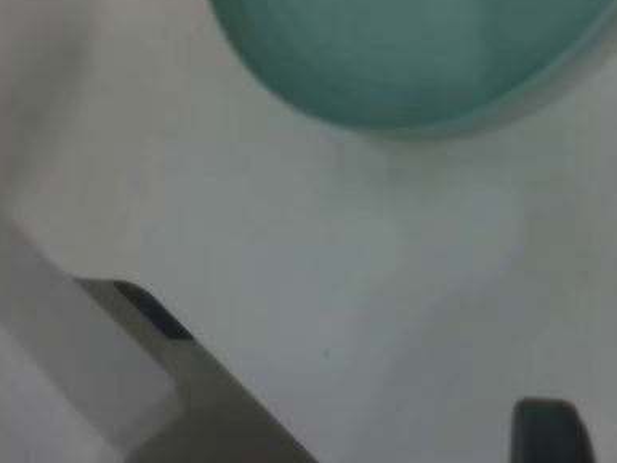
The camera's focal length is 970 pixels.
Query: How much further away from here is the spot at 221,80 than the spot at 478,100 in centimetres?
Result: about 7.8 centimetres
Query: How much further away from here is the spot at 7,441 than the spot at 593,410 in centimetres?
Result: about 70.7 centimetres
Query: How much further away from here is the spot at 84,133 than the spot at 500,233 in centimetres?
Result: about 12.8 centimetres
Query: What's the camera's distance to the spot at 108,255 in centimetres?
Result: about 44.6 centimetres
